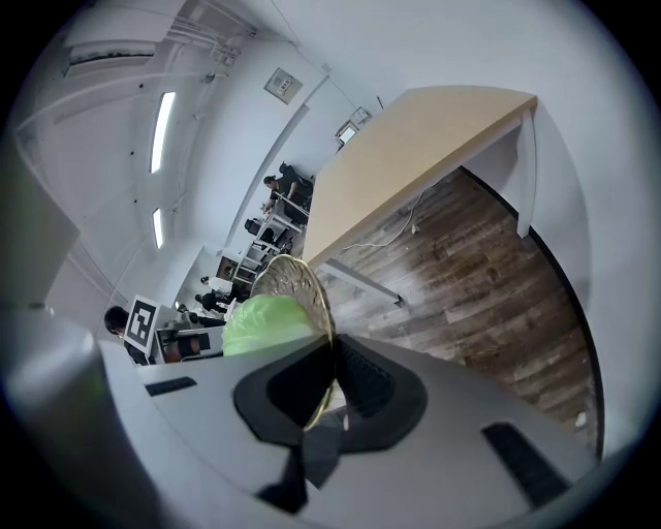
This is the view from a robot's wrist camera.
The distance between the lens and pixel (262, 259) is 4.85 m.
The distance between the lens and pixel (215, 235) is 4.16 m.
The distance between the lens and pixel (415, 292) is 0.96 m.
